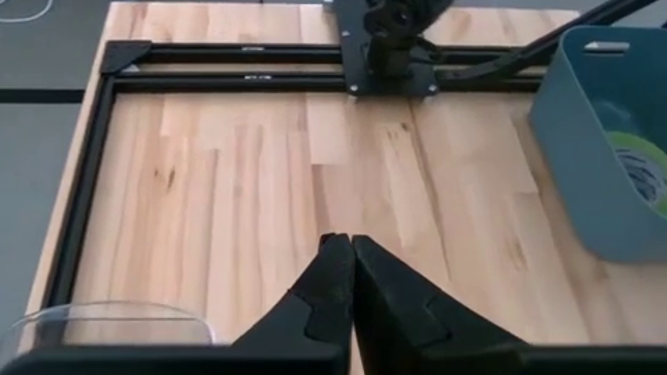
Q: Need to know if point x=627, y=72 is further from the camera than point x=127, y=247.
A: Yes
Q: Let me know the depth of point x=530, y=134.
A: 61.3 centimeters
Q: the camera and point x=474, y=218 more than 130 centimeters apart?
A: No
Q: Is the camera closer to point x=649, y=238 than to point x=91, y=124?
A: Yes
Q: How far off is point x=99, y=299 from whoever took this picture?
A: 43.4 centimeters
Q: Judging from the image, how far is point x=627, y=72 from point x=127, y=247?
A: 66.0 centimeters
Q: What's the 3D distance point x=530, y=134 to point x=649, y=238?
A: 20.8 centimeters
